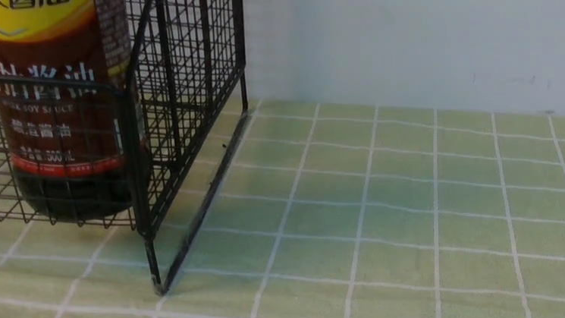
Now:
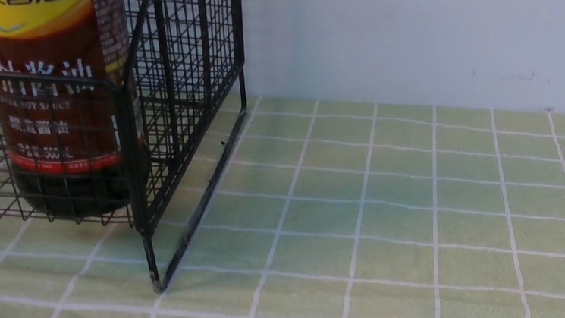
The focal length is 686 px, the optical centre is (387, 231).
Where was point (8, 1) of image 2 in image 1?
[11, 5]
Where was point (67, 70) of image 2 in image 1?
[70, 73]
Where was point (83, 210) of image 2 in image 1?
[85, 213]
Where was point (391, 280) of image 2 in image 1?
[392, 283]
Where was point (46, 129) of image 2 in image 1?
[49, 132]
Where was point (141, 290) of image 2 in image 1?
[142, 292]
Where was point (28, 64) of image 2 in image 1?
[31, 67]
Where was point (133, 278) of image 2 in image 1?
[134, 280]
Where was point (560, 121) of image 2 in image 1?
[561, 124]
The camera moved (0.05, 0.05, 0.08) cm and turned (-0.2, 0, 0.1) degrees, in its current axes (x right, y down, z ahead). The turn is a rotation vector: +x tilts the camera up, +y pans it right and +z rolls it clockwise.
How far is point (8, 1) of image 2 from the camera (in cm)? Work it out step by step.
In image 1: (11, 5)
Lens distortion: small
With the camera's turn undone = (11, 5) rotated by (0.2, 0, -0.1) degrees = (10, 3)
Shift in x = 10 - 8 = 2 px, too small to triangulate
Depth by eye ≈ 29.1 cm
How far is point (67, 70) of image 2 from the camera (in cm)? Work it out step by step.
In image 1: (70, 73)
Lens distortion: small
With the camera's turn undone = (70, 73) rotated by (0.2, 0, -0.1) degrees = (69, 71)
Shift in x = 69 - 67 = 2 px, too small to triangulate
Depth by eye ≈ 31.4 cm
